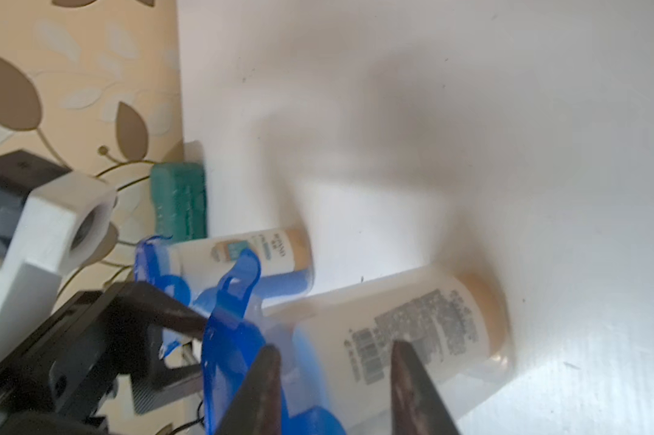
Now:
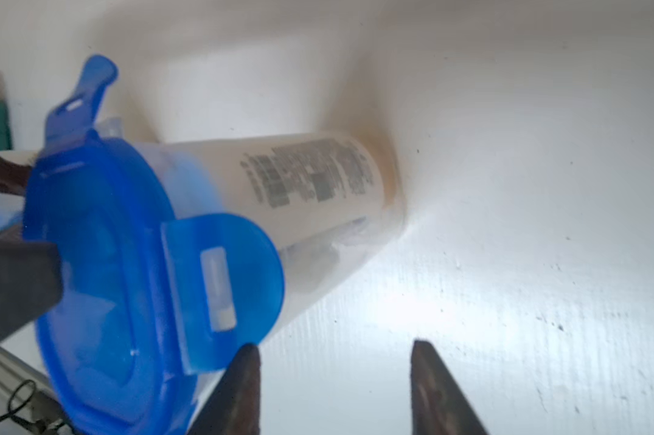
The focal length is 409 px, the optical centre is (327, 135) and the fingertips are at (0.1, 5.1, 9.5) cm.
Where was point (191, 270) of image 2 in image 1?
out of view
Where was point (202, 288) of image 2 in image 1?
out of view
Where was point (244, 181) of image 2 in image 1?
[345, 361]
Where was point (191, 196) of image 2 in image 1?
[305, 388]
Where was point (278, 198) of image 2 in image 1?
[373, 374]
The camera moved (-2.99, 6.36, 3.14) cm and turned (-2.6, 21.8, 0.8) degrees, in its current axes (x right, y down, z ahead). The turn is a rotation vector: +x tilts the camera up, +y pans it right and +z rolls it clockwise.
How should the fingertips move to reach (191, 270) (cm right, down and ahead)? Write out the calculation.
Match in image 1: out of view, so can't triangulate
Estimated depth ≈ 10.8 cm
Right of the camera ≈ -3.6 cm
Down from the camera ≈ 3.3 cm
From the fingertips = (right, down, depth) - fingertips = (-3.6, 3.3, 10.8) - (0.1, 5.1, 9.5) = (-3.7, -1.8, 1.3) cm
Between the fingers? no
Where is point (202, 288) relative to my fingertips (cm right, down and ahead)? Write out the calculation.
Match in image 1: out of view, so can't triangulate
Estimated depth ≈ 10.9 cm
Right of the camera ≈ -3.4 cm
Down from the camera ≈ 3.8 cm
From the fingertips = (right, down, depth) - fingertips = (-3.4, 3.8, 10.9) - (0.1, 5.1, 9.5) = (-3.5, -1.3, 1.4) cm
Between the fingers? no
